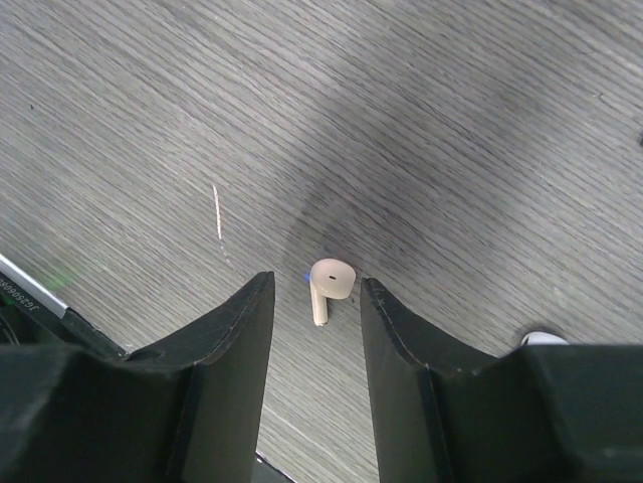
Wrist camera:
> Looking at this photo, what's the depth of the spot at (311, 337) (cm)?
17.5 cm
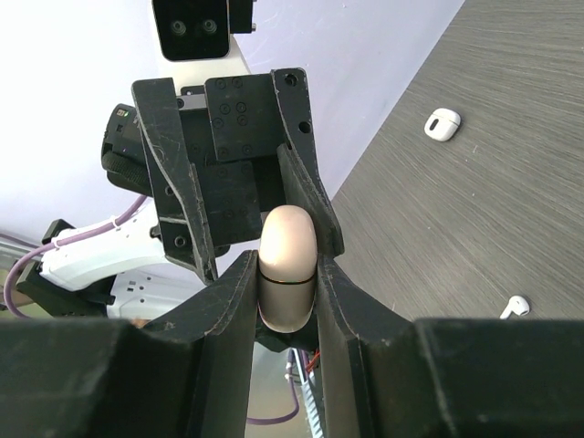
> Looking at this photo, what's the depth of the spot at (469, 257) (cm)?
41.5 cm
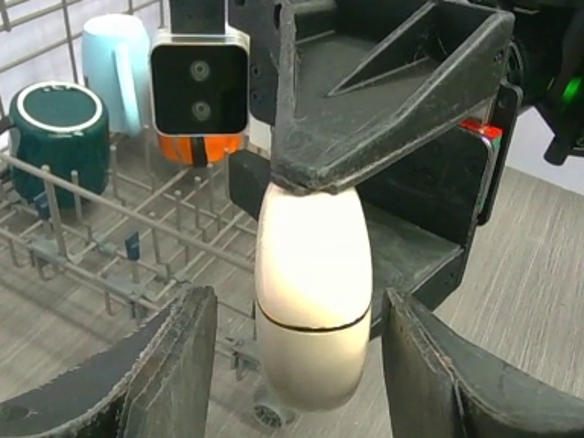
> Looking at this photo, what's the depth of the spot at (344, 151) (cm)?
12.1 cm
